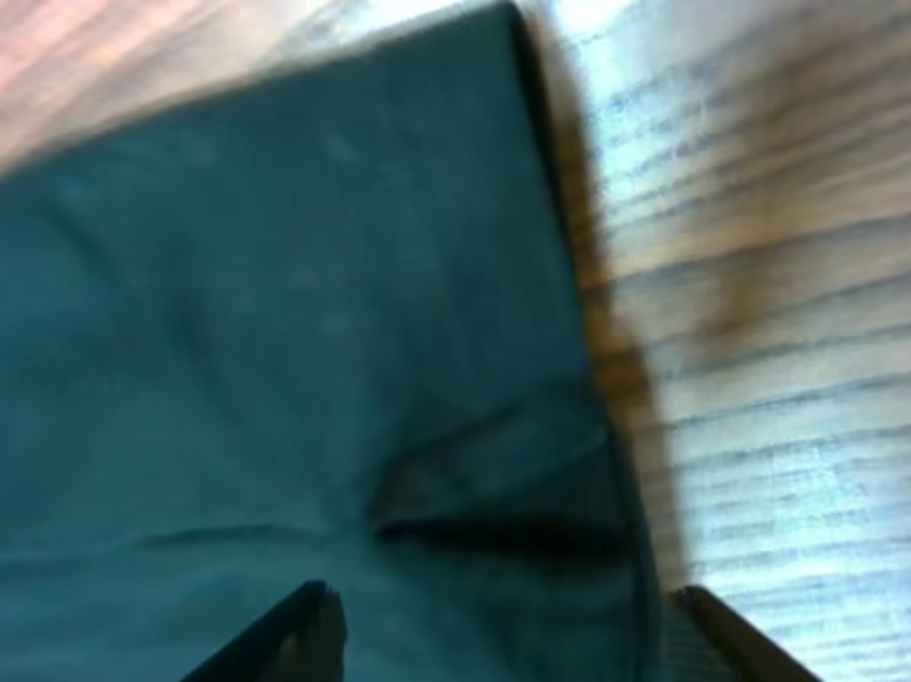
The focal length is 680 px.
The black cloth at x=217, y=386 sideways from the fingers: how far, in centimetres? Left: 5.8 centimetres
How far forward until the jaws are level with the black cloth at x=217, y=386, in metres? 0.051 metres
